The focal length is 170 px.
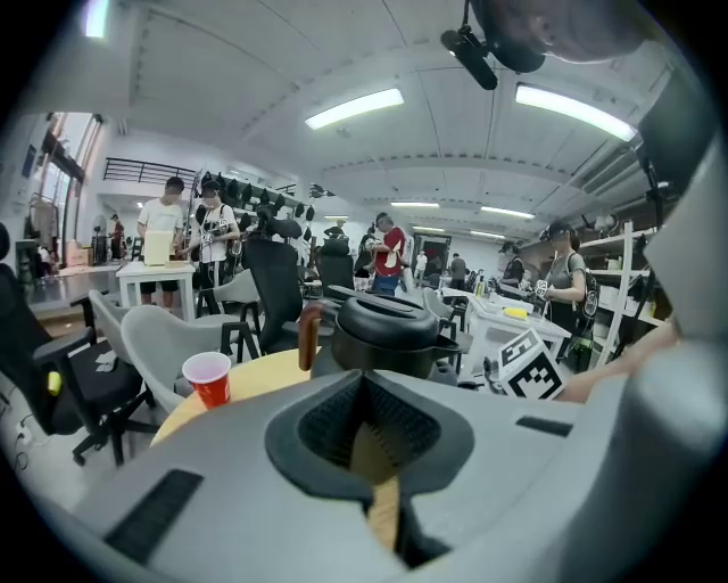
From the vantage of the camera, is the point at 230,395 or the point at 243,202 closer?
the point at 230,395

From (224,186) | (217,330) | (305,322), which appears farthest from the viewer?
(224,186)

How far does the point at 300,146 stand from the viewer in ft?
8.500

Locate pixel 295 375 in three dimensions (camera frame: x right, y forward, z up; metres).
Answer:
(-0.141, 0.331, -0.185)

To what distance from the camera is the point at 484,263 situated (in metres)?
4.732

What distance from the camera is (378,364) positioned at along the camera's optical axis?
4.93 inches

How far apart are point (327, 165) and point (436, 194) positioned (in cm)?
286.1

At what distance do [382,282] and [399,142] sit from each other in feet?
7.605

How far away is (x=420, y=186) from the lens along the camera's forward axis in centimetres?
377.4

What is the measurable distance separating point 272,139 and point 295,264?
2.916m

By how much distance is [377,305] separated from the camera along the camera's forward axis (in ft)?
0.486

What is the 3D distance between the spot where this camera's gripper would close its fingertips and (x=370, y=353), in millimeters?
14

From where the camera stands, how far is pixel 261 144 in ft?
7.634

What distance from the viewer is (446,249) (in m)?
5.304

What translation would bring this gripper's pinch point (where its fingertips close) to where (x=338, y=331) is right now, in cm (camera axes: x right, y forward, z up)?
(-2.7, 3.1, 1.7)

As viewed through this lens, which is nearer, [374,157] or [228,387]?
[228,387]

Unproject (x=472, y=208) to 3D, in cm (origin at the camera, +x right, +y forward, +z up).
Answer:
(308.2, 406.1, 221.0)

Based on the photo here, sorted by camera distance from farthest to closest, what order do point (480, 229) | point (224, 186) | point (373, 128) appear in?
point (480, 229) > point (373, 128) > point (224, 186)

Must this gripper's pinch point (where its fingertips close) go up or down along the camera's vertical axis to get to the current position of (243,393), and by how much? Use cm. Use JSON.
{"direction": "down", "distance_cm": 13.7}

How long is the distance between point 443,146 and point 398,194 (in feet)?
8.089

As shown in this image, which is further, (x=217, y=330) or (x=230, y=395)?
(x=217, y=330)

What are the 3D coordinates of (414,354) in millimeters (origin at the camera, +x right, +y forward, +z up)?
(38, 116, -48)

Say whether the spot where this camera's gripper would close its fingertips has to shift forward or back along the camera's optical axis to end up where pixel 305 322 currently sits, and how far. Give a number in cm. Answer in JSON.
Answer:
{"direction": "forward", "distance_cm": 9.5}

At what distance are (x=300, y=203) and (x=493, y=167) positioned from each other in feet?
10.973

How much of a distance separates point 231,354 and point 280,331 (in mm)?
864

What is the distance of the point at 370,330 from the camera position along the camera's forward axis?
0.122m

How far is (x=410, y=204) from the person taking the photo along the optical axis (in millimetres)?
4034
